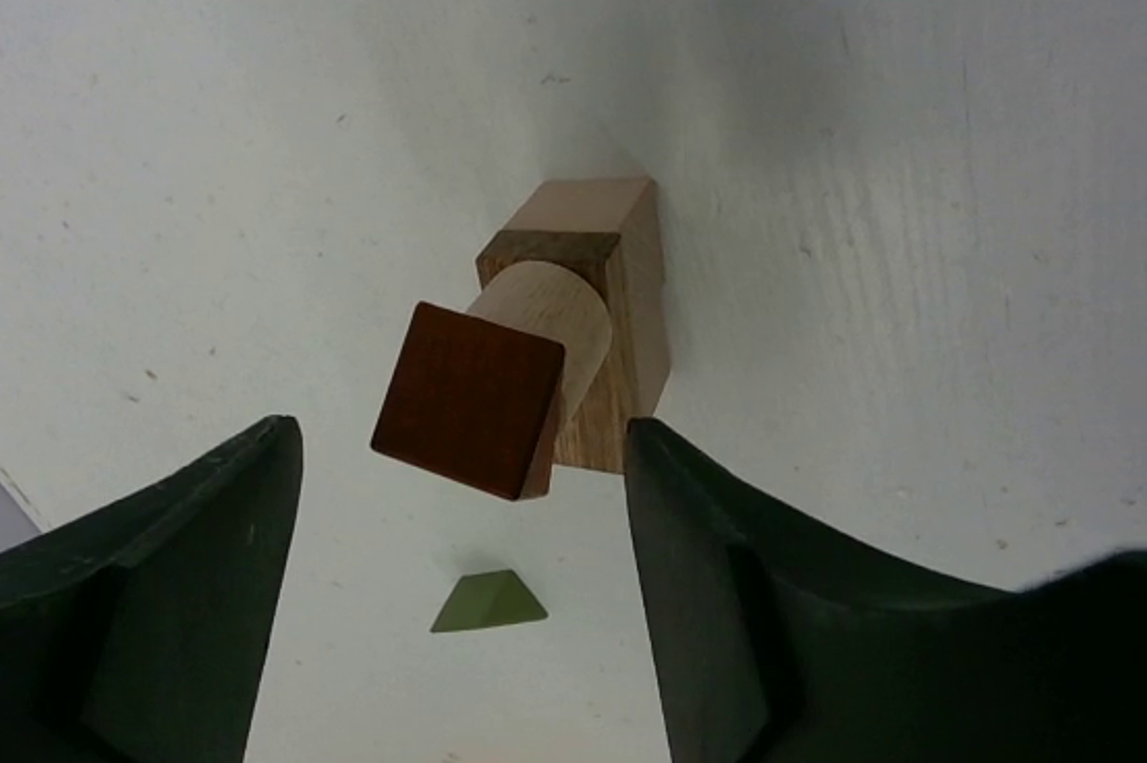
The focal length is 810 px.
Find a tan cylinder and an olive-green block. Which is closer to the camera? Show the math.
Tan cylinder: pixel (534, 297), depth ≈ 15.8 cm
Olive-green block: pixel (492, 598), depth ≈ 30.5 cm
Compare the depths: 15.8 < 30.5
Answer: tan cylinder
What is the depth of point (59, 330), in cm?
34.2
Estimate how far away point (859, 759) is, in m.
0.061
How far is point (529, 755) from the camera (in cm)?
38.9
